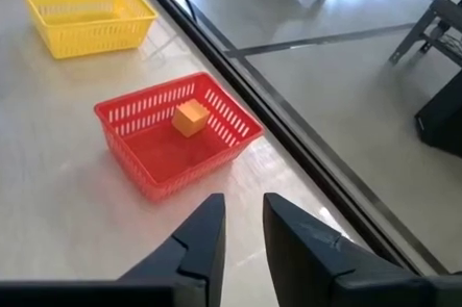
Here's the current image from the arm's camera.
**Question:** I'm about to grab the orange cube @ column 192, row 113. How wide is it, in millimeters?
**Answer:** Around 40 mm

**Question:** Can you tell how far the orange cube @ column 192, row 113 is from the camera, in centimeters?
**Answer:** Around 39.7 cm

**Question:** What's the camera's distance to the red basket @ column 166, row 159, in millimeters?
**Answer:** Around 385 mm

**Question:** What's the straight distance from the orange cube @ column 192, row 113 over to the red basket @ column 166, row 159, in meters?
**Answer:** Around 0.062 m

